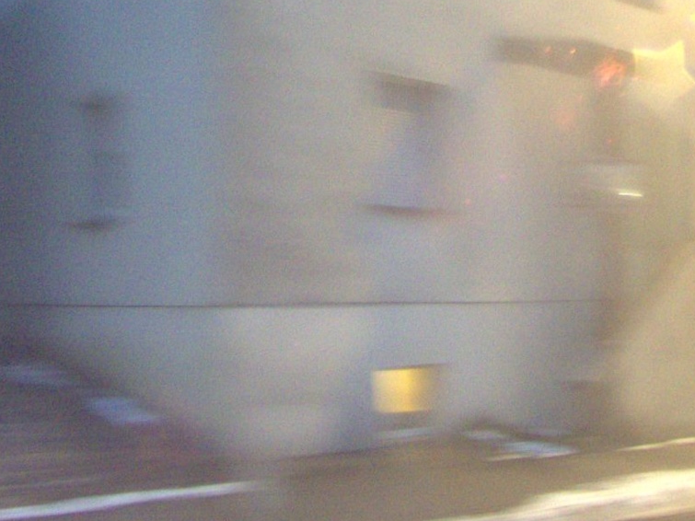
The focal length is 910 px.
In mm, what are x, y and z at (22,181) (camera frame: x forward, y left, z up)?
(11322, 4022, 933)

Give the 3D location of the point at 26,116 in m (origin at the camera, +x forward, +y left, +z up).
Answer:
(11.23, 3.94, 1.70)

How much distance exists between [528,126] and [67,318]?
556 centimetres

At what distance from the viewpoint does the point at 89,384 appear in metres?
9.38

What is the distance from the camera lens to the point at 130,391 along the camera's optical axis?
8.81m

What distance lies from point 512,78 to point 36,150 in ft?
18.5

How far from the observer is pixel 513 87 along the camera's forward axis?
32.3ft

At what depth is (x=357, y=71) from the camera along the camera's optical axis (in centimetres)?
855

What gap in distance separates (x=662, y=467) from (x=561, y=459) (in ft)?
3.00

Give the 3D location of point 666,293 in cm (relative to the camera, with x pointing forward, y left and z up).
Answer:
(924, -328, -32)

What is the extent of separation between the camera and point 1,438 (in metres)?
7.31

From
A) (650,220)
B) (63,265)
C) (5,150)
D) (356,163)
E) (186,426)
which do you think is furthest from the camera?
(5,150)

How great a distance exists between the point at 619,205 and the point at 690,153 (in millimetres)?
1647

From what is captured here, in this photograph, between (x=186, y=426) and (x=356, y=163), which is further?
(x=356, y=163)

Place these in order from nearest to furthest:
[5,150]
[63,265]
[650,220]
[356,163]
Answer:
[356,163] < [650,220] < [63,265] < [5,150]

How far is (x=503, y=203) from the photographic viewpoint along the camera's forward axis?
976 cm

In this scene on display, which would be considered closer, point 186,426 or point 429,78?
point 186,426

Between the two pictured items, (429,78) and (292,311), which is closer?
(292,311)

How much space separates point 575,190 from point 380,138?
6.41 ft

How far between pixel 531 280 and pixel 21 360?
5.67 m

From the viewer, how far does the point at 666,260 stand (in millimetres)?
9046

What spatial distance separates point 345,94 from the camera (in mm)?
8467

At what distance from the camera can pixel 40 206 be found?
1094 cm
